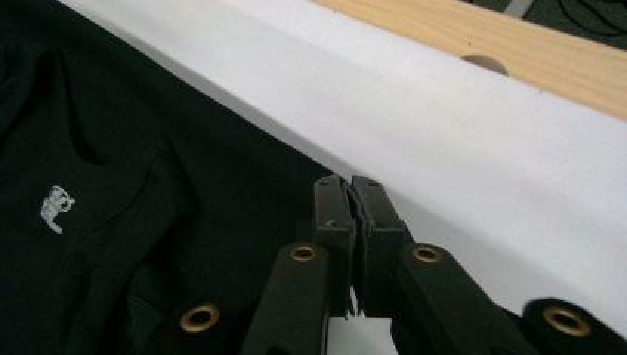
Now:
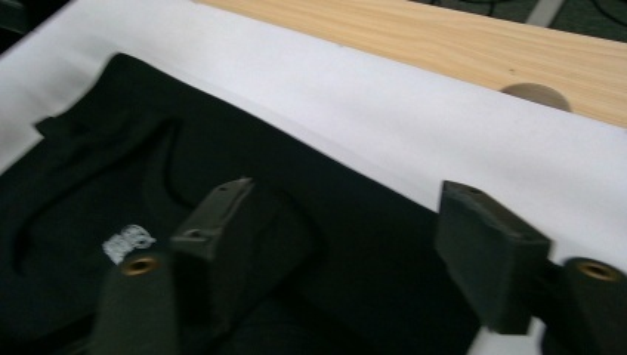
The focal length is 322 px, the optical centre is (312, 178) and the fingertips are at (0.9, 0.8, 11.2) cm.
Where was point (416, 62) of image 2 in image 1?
[395, 32]
